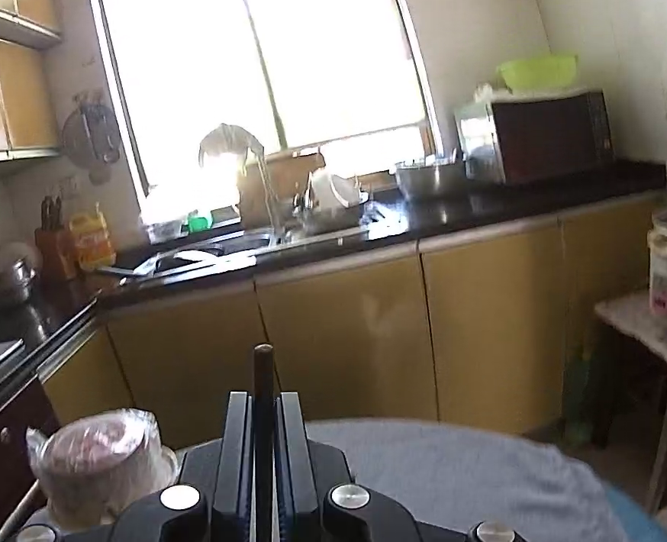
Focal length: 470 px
<question>Which is closer to where the photo was taken from, the spot at pixel (562,187) or the spot at pixel (322,498)?</question>
<answer>Between the spot at pixel (562,187) and the spot at pixel (322,498), the one that comes first in depth is the spot at pixel (322,498).</answer>
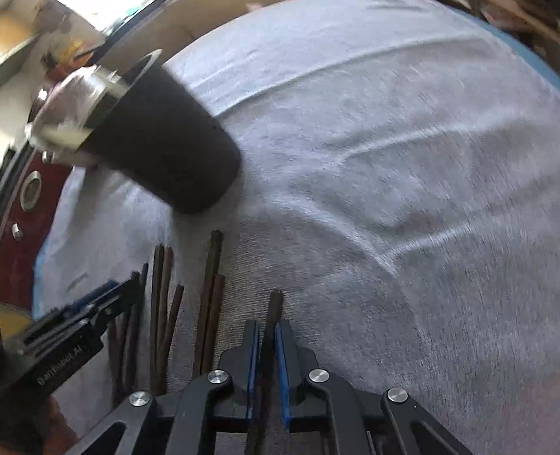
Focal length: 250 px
<question>Which is closer to where the photo was taken from, the spot at pixel (421,430) or the spot at pixel (373,350)?</question>
<answer>Between the spot at pixel (421,430) and the spot at pixel (373,350), the one that comes first in depth is the spot at pixel (421,430).</answer>
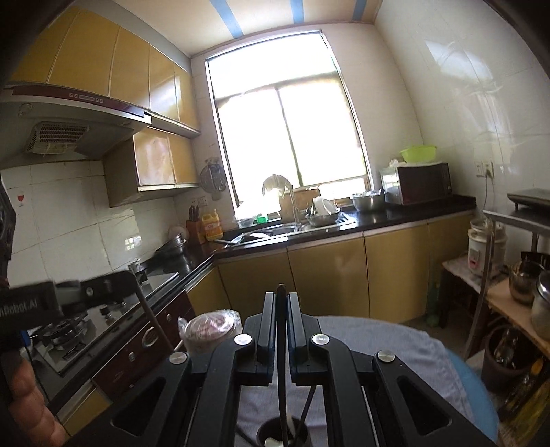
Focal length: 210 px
<question>Which is closer to where the photo was taken from, the spot at pixel (342,154) or the spot at pixel (186,314)?</question>
<answer>Between the spot at pixel (342,154) and the spot at pixel (186,314), the one that comes first in depth is the spot at pixel (186,314).</answer>
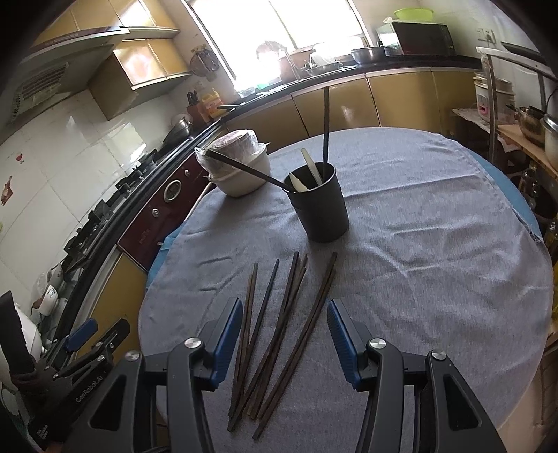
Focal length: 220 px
<question>Which is closer to where the photo was taken from, the spot at pixel (226,341) or the spot at pixel (360,266)?</question>
<answer>Between the spot at pixel (226,341) and the spot at pixel (360,266), the one that comes first in depth is the spot at pixel (226,341).</answer>
